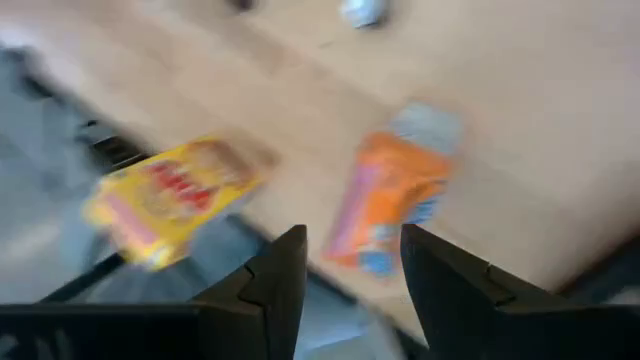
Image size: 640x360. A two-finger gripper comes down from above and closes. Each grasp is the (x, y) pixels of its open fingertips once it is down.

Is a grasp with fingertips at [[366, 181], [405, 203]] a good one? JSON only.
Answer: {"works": false, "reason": "too_narrow"}

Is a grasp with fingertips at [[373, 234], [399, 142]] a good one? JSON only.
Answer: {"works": false, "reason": "too_narrow"}

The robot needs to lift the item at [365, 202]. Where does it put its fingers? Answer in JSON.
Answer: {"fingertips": [[338, 174], [444, 222]]}

